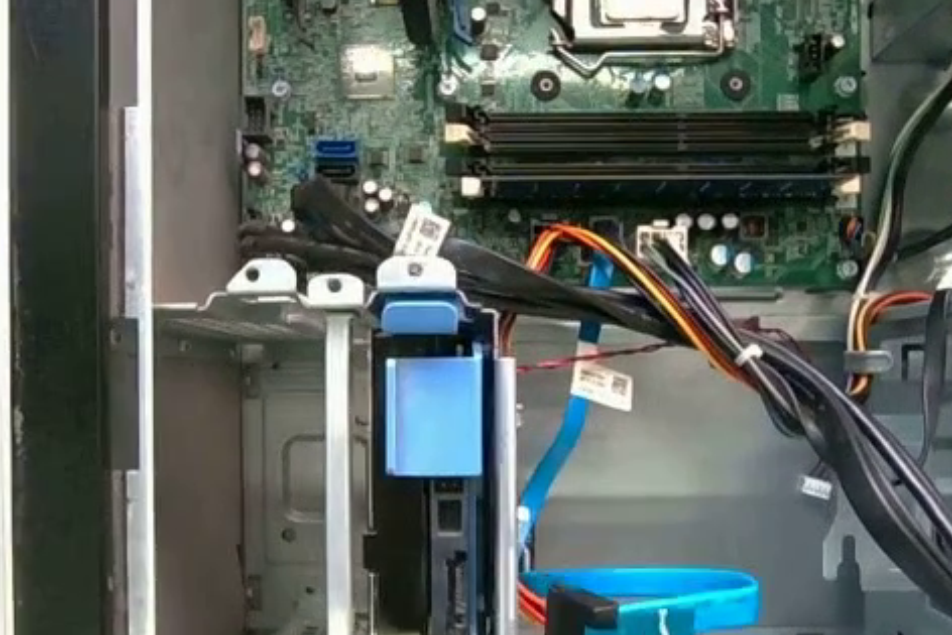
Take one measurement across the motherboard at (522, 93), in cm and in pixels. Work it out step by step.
Real size ≈ 24.3 cm
Opposite edges: (245, 93), (862, 93)
Size in the image = 862 - 245 = 617 px
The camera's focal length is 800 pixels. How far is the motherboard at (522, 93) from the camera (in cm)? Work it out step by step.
Distance = focal length × real size / size in the image = 800 × 24.3 / 617 = 31.5 cm
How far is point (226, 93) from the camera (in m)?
0.30
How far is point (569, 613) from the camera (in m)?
0.16
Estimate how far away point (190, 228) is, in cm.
25.1
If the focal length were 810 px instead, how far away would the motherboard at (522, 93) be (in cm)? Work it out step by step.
Distance = focal length × real size / size in the image = 810 × 24.3 / 617 = 31.9 cm
